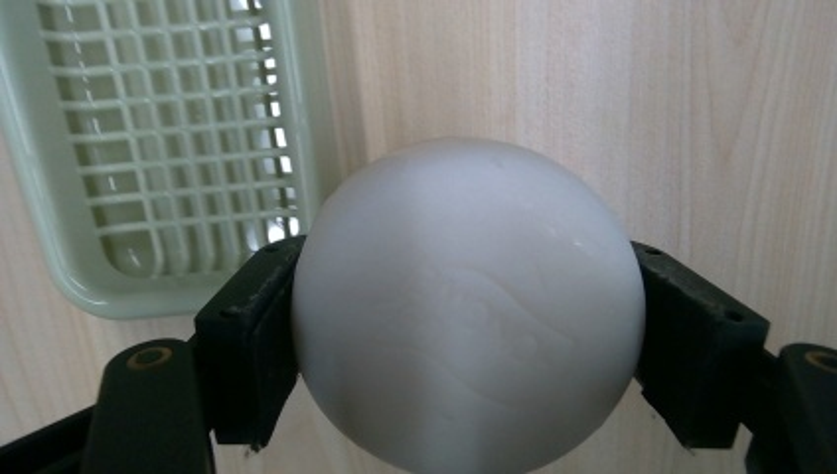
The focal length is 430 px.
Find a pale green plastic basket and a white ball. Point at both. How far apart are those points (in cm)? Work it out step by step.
Pale green plastic basket: at (166, 115), depth: about 13.5 cm
White ball: at (468, 299), depth: about 6.9 cm
Difference across the image: about 10.0 cm
Depth difference = 13.5 - 6.9 = 6.6 cm
Distance = sqrt(difference across the image^2 + depth difference^2) = sqrt(10.0^2 + 6.6^2) = 12.0 cm
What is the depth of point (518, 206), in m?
0.069
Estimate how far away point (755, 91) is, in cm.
15.4
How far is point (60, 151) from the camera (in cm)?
12.7
